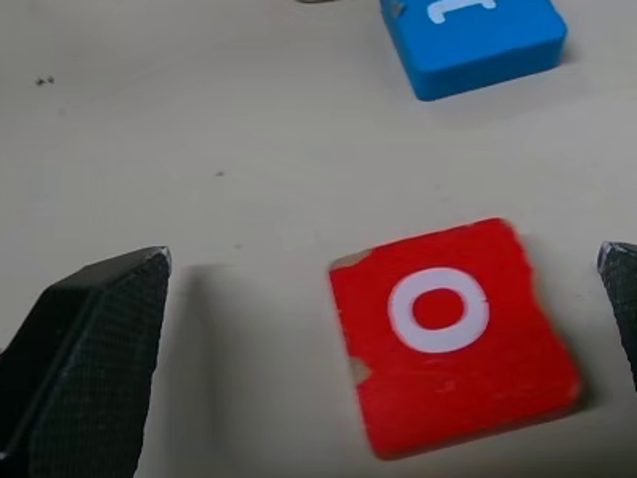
Tell me how far into the scene the spot at x=345, y=197 sits, measured from the camera.

around 5 in

Which is closer: the spot at x=353, y=216, the spot at x=409, y=407?

the spot at x=409, y=407

Please determine whether the spot at x=475, y=278 is closer to the camera than the spot at x=45, y=119. Yes or no?

yes

